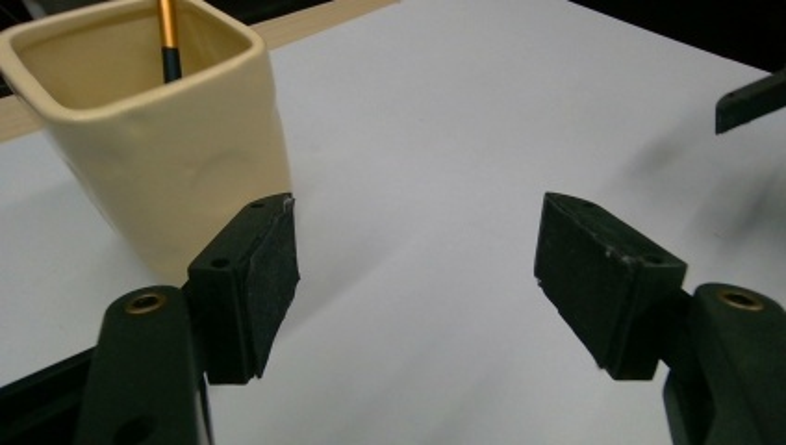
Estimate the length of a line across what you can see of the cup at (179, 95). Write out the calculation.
Actual span ≈ 8.5 cm
Edge pixels: (73, 171), (260, 38)
Span in the image = √((260 − 73)² + (171 − 38)²) = 229 px
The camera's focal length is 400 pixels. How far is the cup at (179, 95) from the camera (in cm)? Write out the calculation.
Distance = focal length × actual span / span in the image = 400 × 8.5 / 229 = 14.8 cm
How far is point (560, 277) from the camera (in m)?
0.094
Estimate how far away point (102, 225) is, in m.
0.236
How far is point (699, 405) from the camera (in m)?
0.062
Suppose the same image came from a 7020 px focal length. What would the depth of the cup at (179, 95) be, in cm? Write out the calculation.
Distance = focal length × actual span / span in the image = 7020 × 8.5 / 229 = 260.6 cm
